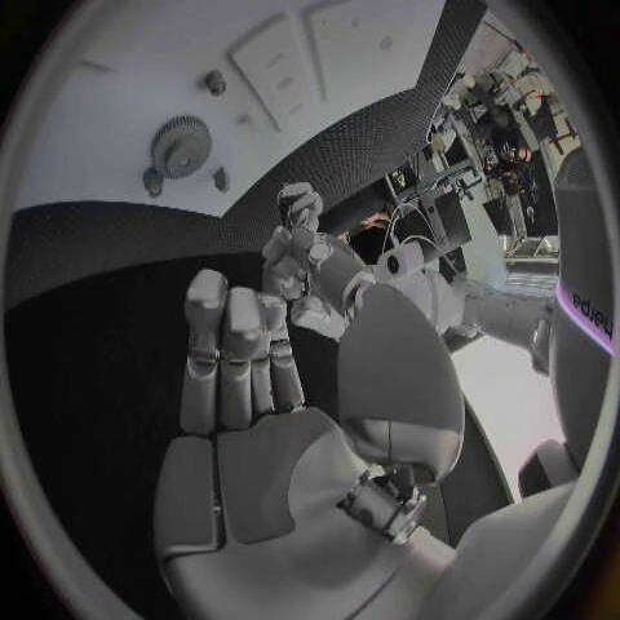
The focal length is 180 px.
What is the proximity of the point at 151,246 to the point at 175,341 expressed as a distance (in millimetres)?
450

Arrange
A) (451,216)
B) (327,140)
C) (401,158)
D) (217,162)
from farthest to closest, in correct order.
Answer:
(451,216) → (401,158) → (327,140) → (217,162)

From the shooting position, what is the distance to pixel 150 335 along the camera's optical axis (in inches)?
18.54

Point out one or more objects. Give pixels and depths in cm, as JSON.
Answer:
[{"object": "toothed gear", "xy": [180, 145], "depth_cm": 10.5}]

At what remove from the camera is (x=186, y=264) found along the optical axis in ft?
2.24

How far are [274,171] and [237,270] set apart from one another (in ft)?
2.61

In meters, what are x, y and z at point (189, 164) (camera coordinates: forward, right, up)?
(0.127, -0.115, 0.115)

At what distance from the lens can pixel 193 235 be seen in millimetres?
285

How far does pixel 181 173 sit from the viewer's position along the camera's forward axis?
0.423ft

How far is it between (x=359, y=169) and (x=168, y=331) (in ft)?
2.53

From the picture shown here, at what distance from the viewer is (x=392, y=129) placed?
26.5 cm

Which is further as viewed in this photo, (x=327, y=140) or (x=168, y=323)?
(x=168, y=323)

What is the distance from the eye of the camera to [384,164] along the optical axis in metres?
0.43

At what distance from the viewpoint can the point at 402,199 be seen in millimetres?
985

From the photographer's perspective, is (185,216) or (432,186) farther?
(432,186)

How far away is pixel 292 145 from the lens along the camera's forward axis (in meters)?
0.22

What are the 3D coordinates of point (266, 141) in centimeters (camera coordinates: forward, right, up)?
(18.6, -5.0, 17.8)

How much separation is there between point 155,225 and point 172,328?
485 millimetres
